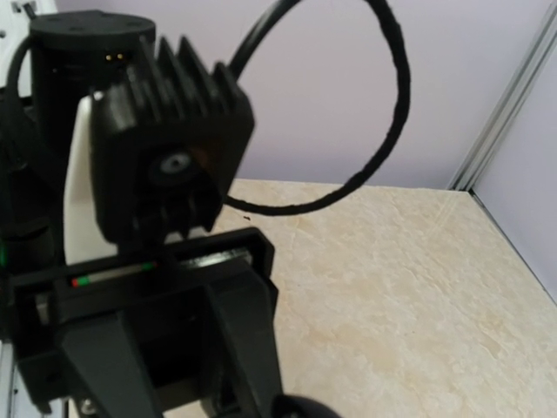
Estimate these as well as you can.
Looking through the camera, pixel x=251, y=175 is about 75 cm away.
Measured from the camera, pixel x=531, y=165 is 75 cm away.
Pixel x=426, y=64 appears at a camera distance of 69 cm.
In this image, the depth of pixel x=129, y=302 is roughly 13 cm.
